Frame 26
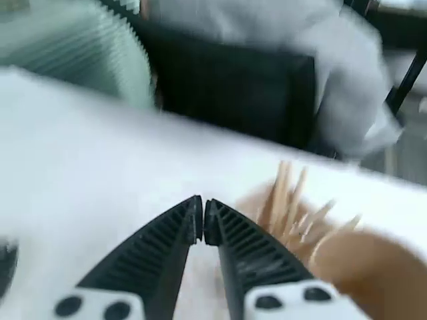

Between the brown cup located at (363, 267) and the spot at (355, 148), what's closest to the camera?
brown cup located at (363, 267)

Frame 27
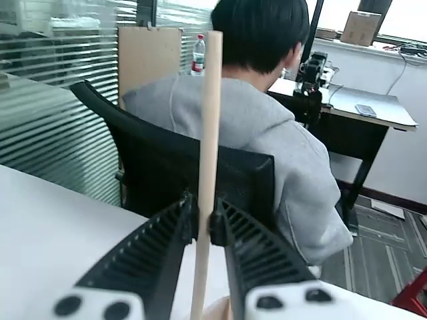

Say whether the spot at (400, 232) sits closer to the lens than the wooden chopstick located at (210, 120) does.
no

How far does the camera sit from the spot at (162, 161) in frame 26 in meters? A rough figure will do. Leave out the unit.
0.50

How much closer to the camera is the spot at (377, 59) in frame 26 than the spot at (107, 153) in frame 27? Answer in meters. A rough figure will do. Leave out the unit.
0.73

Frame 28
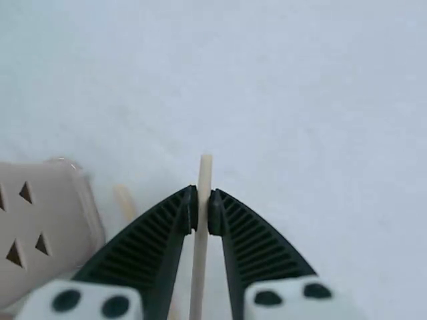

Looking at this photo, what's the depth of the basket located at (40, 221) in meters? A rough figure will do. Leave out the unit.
0.16

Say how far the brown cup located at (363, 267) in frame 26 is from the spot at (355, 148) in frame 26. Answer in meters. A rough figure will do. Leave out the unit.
0.39

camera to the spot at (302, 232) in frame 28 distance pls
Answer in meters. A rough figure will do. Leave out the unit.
0.17

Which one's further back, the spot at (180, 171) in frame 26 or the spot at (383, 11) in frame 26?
spot at (383, 11) in frame 26

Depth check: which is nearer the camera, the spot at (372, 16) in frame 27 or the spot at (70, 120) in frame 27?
spot at (70, 120) in frame 27

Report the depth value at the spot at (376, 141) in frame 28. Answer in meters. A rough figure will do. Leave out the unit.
0.17

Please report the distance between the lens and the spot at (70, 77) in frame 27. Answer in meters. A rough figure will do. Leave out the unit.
0.96

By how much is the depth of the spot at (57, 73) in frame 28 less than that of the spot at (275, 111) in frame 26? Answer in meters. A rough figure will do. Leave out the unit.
0.38

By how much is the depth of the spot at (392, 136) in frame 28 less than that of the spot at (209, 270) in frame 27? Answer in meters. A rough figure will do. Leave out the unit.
0.32

